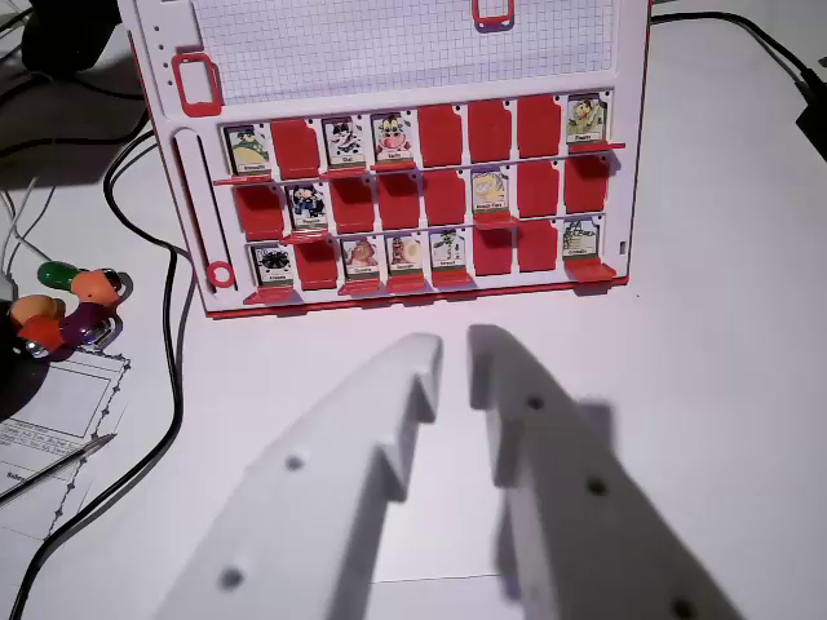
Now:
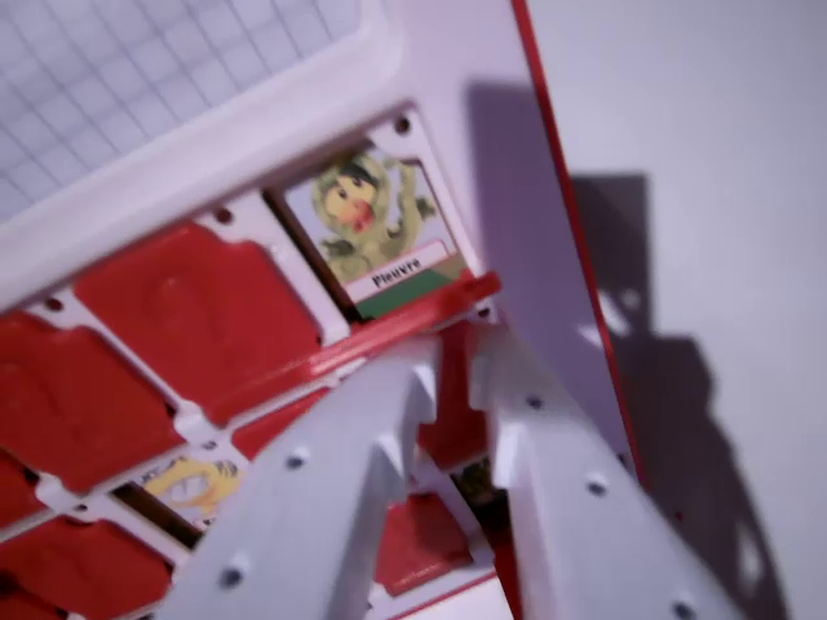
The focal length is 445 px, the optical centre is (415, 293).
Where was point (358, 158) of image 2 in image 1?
[590, 99]
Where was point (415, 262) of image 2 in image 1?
[589, 136]
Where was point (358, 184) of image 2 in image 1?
[587, 106]
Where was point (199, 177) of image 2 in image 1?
[558, 86]
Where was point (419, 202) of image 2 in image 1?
[599, 118]
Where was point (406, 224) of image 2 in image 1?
[592, 123]
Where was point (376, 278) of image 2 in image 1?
[577, 136]
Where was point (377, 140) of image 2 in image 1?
[600, 94]
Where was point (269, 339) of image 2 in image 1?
[546, 137]
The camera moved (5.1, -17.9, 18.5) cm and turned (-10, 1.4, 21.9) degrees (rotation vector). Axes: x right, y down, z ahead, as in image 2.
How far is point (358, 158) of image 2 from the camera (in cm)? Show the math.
In image 1: (590, 99)
Lens distortion: small
Without the rotation = (590, 99) rotated by (10, -1.4, -21.9) degrees = (487, -56)
Disparity in y = -56 - 158 = -214 px
Pixels from centre = -56 - 293 = -349 px
Depth = (focal length * move down - pixels from centre * move ahead) / disparity = (445 * (-17.9) - (-349) * 18.5) / (-214) = (-7965.5 - (-6456.5)) / (-214) = -1509 / (-214) = 7.1 cm
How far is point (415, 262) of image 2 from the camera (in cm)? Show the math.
In image 1: (589, 136)
Lens distortion: small
Without the rotation = (589, 136) rotated by (10, -1.4, -21.9) degrees = (500, -13)
Disparity in y = -13 - 262 = -275 px
Pixels from centre = -13 - 293 = -306 px
Depth = (focal length * move down - pixels from centre * move ahead) / disparity = (445 * (-17.9) - (-306) * 18.5) / (-275) = (-7965.5 - (-5661)) / (-275) = -2304.5 / (-275) = 8.4 cm
